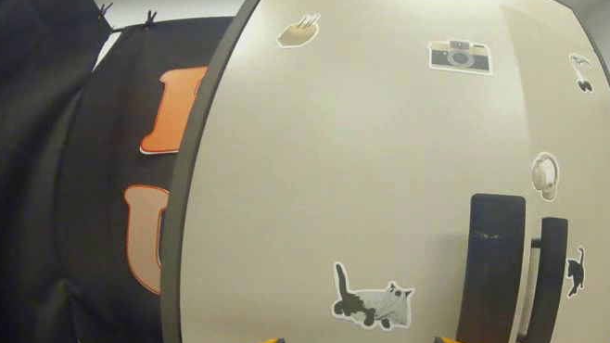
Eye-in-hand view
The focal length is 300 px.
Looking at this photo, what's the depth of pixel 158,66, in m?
Its depth is about 0.818m.
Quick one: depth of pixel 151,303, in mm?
I'd estimate 665mm.
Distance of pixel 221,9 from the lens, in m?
Depth: 0.900m.
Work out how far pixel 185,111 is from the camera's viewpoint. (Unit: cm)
Approximately 76.4cm.
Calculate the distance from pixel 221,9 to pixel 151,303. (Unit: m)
Looks like 1.082m.
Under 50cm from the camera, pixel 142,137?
Nope.
